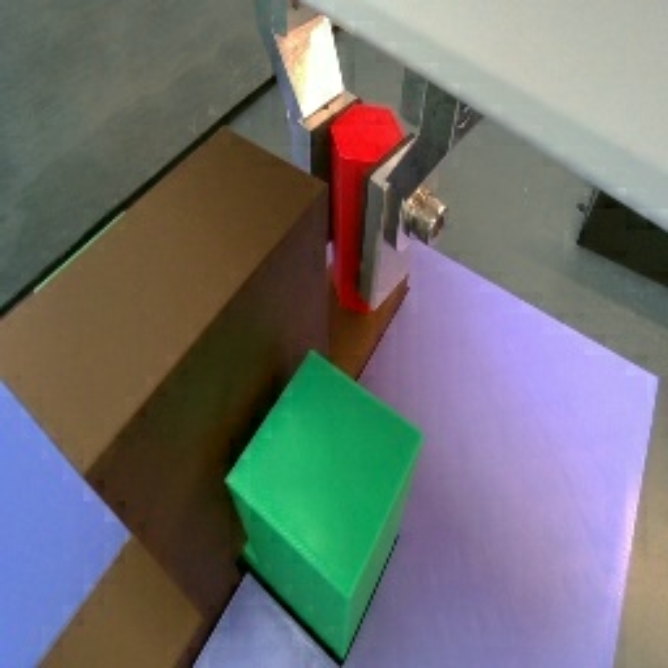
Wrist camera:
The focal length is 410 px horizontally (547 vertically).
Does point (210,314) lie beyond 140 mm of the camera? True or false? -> False
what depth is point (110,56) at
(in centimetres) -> 28.3 cm
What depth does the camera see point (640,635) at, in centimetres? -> 16.3 cm
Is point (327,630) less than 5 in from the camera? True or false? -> True
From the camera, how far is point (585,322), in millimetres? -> 239 mm
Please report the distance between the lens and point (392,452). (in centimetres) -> 8.4 cm
